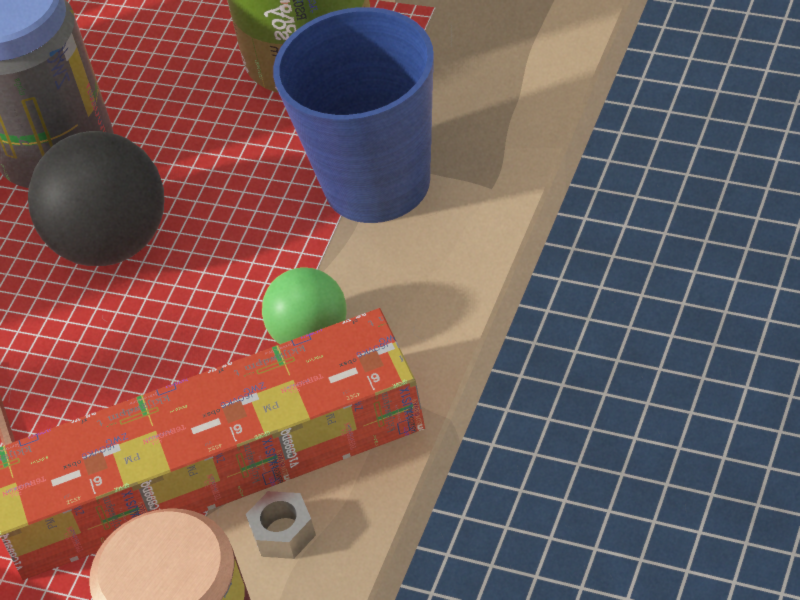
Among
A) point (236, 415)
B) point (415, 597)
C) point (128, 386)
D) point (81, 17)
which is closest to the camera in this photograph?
point (236, 415)

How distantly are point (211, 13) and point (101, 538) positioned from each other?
354 mm

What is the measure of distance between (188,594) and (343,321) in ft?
0.74

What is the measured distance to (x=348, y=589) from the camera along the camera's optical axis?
850mm

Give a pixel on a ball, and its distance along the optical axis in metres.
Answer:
(96,198), 0.942 metres

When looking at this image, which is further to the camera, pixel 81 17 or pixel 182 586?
pixel 81 17

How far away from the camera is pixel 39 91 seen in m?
0.97

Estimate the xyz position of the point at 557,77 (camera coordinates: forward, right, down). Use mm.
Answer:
(1037, 83, -117)

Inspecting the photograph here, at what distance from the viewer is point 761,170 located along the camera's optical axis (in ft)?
6.50

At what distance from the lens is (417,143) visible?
952mm

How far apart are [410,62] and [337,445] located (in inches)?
7.96

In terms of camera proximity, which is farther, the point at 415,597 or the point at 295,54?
the point at 415,597

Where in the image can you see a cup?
[356,79]

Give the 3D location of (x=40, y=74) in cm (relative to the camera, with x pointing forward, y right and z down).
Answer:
(96.8, -17.6, -11.1)

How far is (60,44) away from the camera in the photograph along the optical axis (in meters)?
0.97

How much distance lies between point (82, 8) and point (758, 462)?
865mm

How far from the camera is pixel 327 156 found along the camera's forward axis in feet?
3.10

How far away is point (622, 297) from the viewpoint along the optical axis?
6.230 feet

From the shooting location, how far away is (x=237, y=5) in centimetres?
101.2
